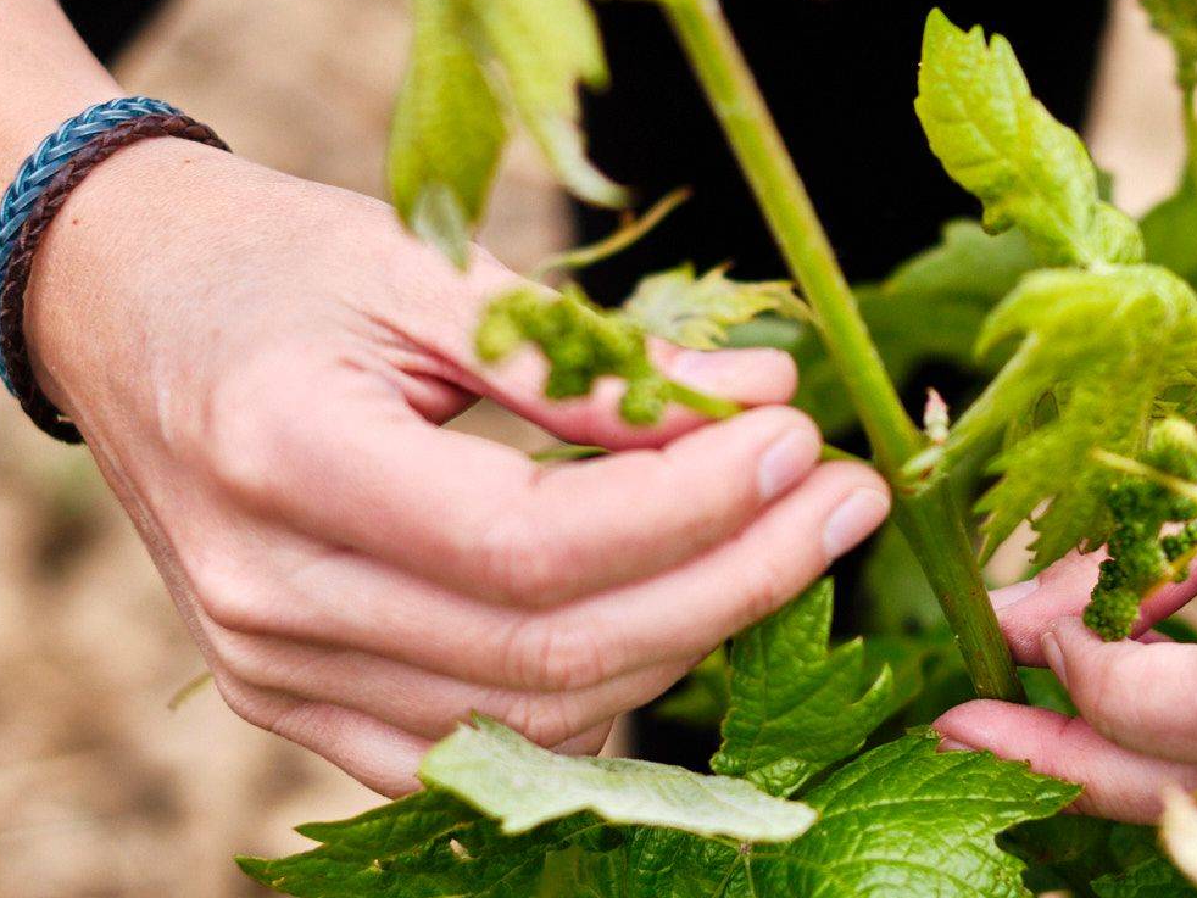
Input: Could you estimate how far the blue braided bracelet located at <39, 213> is from the camera (m)? Digits only.
Output: 0.383
Input: Estimate how far from the lens the brown leather bracelet located at <37, 233> is. In m, please. Digits only.
Output: 0.384
Input: Estimate how far from the lens the green vine stem located at <795, 228> is. In m, please. Digits only.
Output: 0.313
Input: please estimate depth for the spot at pixel <734, 865>
In m, please. Digits only.
Output: 0.373
Input: The spot at pixel <439, 505> is how far from the camera (m)? Digits only.
Output: 0.337
Input: For this image, determine the depth of the spot at pixel <772, 561>. In m, please. Digits only.
Output: 0.349
